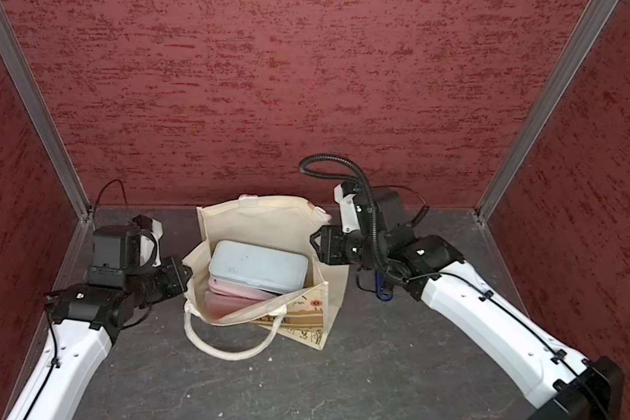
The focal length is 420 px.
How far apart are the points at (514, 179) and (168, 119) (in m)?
0.924
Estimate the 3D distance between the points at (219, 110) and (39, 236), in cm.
54.2
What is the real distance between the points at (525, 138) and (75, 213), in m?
1.246
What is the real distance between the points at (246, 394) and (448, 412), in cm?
42.3
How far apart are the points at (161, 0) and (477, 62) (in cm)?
68.1
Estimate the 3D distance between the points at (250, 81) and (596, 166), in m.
0.745
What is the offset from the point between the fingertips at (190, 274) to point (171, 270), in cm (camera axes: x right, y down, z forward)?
-1.3, -1.4, -10.5
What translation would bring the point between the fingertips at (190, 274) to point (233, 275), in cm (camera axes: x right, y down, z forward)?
7.3, 0.8, 9.8
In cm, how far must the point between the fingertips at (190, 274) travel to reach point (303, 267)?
24.0
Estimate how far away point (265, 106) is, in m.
0.994
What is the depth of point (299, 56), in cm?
90.5
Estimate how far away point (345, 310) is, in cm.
100.7
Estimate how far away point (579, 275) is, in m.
0.901
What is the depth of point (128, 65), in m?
0.926
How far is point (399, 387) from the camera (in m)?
0.899
